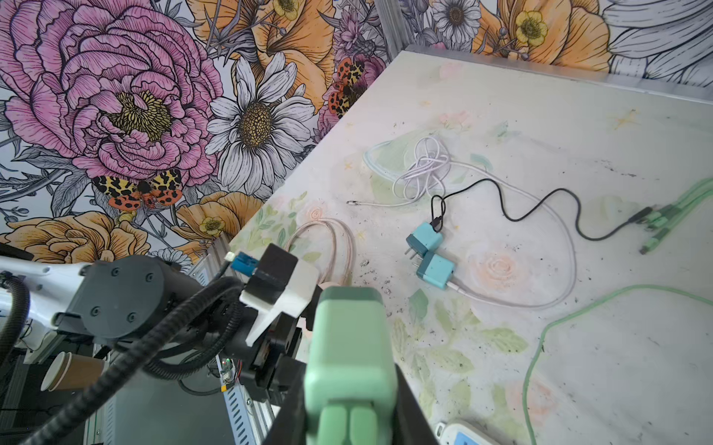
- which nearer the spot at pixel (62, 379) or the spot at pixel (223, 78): the spot at pixel (223, 78)
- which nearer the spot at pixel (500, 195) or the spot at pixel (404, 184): the spot at pixel (500, 195)
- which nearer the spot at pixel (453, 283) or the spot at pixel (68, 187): the spot at pixel (453, 283)
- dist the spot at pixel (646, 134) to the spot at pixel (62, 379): 128.4cm
